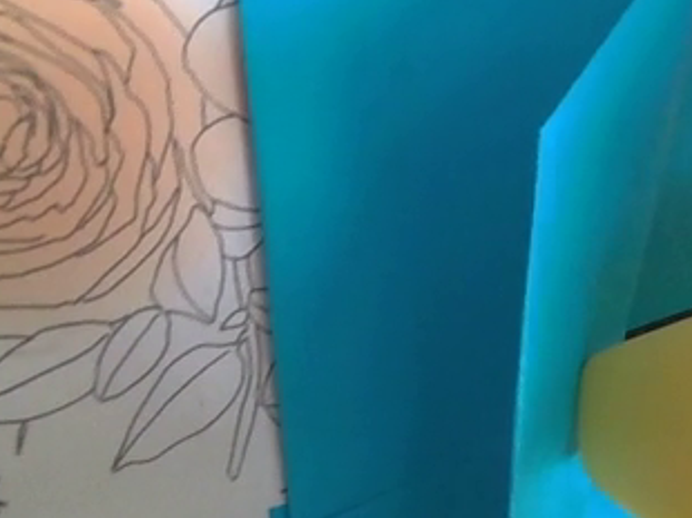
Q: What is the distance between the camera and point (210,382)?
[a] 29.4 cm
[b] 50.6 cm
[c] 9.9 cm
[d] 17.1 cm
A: c
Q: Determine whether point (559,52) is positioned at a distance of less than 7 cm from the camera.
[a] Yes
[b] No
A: b
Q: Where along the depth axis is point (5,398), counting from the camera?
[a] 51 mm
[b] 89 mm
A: b
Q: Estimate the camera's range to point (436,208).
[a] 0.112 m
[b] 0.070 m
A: a
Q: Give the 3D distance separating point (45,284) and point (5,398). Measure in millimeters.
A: 12 mm
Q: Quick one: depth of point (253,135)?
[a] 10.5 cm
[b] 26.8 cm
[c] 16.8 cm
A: a
